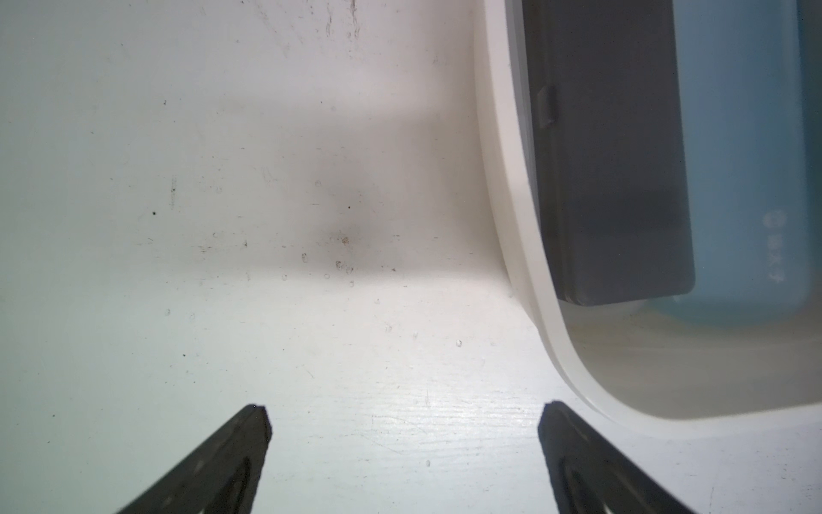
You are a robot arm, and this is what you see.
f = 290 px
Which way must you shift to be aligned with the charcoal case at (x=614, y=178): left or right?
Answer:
right
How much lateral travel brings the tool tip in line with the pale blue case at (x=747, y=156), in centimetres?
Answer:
19.5 right
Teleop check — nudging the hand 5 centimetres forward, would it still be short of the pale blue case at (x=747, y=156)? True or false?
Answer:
True.
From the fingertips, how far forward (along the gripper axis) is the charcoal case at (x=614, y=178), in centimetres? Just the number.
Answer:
8.8
